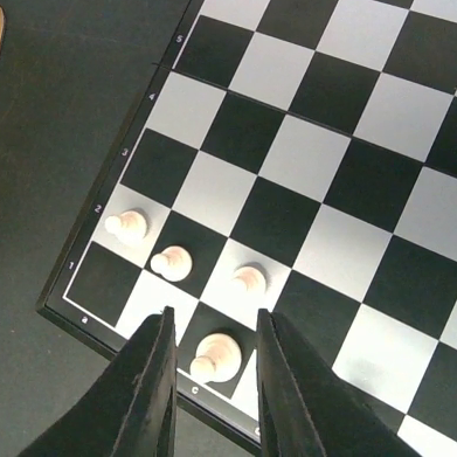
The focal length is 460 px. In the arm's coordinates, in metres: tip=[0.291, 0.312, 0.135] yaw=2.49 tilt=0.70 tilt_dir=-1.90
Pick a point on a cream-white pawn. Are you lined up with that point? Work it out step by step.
Cream-white pawn: pixel (215, 364)
Spot straight below the gripper: (278, 304)
Gap right in the image ≈ -0.025 m
Gap up in the image ≈ -0.023 m
Image right, in the arm's axes = (cos(yaw), sin(yaw)) = (cos(2.49), sin(2.49)) = (-0.795, 0.606)
Image up, in the arm's axes = (-sin(yaw), cos(yaw)) = (-0.606, -0.795)
Move = gap right × image right + gap up × image up = -0.025 × (-0.795, 0.606) + (-0.023) × (-0.606, -0.795) = (0.034, 0.003) m
Target = tip + move = (0.291, 0.312) + (0.034, 0.003) = (0.325, 0.315) m
Length of the move = √(0.034² + 0.003²) = 0.034 m
Lined up (within 0.02 m)? 0.034 ≥ 0.02, so no
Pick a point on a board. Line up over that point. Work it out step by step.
Board: pixel (353, 126)
Spot straight below the gripper: (278, 304)
Gap right in the image ≈ 0.035 m
Gap up in the image ≈ 0.077 m
Image right, in the arm's axes = (cos(yaw), sin(yaw)) = (cos(2.49), sin(2.49)) = (-0.795, 0.606)
Image up, in the arm's axes = (-sin(yaw), cos(yaw)) = (-0.606, -0.795)
Move = gap right × image right + gap up × image up = 0.035 × (-0.795, 0.606) + 0.077 × (-0.606, -0.795) = (-0.074, -0.040) m
Target = tip + move = (0.291, 0.312) + (-0.074, -0.040) = (0.217, 0.272) m
Length of the move = √((-0.074)² + (-0.040)²) = 0.084 m
Lined up already (within 0.02 m)? 0.084 ≥ 0.02, so no
